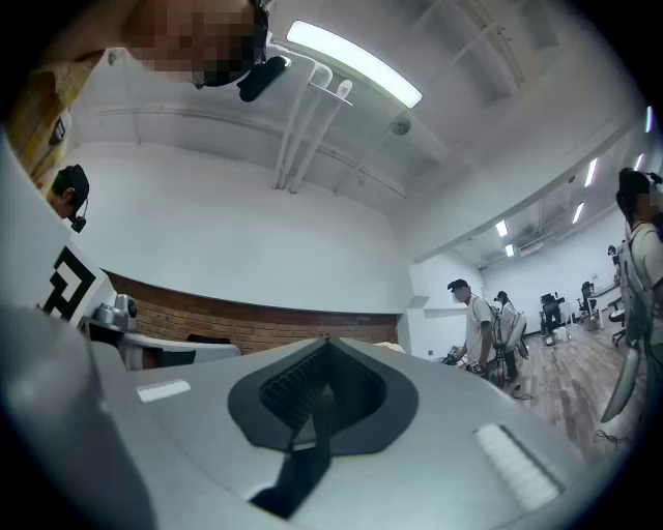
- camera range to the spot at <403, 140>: 155 centimeters.
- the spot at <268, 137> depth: 141 centimeters.
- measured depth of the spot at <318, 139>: 121 centimeters.
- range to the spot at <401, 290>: 202 centimeters.
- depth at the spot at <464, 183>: 143 centimeters.
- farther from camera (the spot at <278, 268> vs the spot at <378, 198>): The spot at <378, 198>.
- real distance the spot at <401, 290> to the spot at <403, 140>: 198 centimeters.
